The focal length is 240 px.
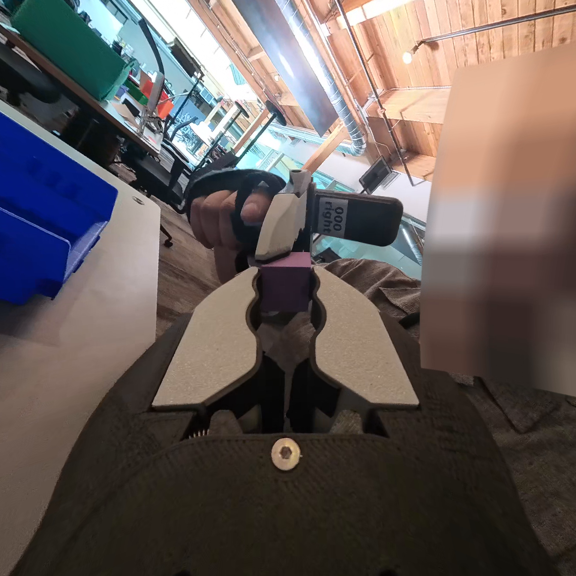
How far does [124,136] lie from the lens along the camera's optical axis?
149.2 centimetres

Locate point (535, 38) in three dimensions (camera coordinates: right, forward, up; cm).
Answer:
(206.3, 201.6, 207.8)

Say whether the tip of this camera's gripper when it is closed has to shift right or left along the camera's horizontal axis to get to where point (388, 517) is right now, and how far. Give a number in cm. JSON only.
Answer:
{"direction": "right", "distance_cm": 1.8}

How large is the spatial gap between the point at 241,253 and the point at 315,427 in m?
0.21

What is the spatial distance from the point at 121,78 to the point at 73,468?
2.09 metres

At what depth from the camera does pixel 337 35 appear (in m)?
3.31

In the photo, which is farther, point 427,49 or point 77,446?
point 427,49

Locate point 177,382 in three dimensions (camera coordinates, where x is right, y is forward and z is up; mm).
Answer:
(-31, 68, -27)

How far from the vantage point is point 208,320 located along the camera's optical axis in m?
0.09

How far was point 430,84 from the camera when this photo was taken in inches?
121.42

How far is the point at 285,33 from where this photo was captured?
3.30m

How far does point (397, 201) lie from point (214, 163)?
2117 mm

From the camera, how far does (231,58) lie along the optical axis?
499.4 cm

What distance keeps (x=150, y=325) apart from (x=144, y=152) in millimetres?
1857

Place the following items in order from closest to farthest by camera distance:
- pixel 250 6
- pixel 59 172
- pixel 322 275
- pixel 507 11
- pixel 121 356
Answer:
pixel 322 275, pixel 121 356, pixel 59 172, pixel 507 11, pixel 250 6

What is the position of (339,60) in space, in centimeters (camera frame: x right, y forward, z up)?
(75.9, 358.6, 337.7)

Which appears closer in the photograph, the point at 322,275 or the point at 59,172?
the point at 322,275

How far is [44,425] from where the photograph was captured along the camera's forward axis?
20.1cm

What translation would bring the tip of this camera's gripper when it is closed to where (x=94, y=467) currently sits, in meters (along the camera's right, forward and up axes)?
(-0.040, -0.093, -0.047)

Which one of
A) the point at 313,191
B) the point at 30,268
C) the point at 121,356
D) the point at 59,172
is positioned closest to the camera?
the point at 313,191

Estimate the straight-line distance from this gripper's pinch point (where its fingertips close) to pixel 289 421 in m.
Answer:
0.25

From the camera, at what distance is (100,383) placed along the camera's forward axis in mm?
257

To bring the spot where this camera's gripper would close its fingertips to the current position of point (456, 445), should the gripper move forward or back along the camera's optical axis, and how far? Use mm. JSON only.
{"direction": "back", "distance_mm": 89}

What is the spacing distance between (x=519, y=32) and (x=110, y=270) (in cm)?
353.2

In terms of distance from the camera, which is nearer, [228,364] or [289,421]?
[228,364]

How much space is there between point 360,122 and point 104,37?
447.9 centimetres

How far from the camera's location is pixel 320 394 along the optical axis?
2.88 inches
